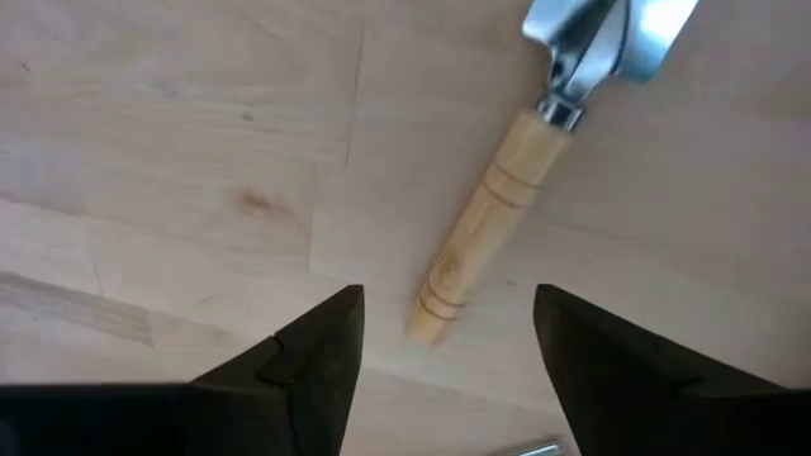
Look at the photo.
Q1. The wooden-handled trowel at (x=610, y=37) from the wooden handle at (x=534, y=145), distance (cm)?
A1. 3 centimeters

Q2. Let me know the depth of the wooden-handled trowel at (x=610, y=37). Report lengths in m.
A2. 0.11 meters

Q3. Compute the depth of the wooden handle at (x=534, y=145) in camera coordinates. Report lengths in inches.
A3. 5 inches

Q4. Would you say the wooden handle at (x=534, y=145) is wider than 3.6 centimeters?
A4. Nope

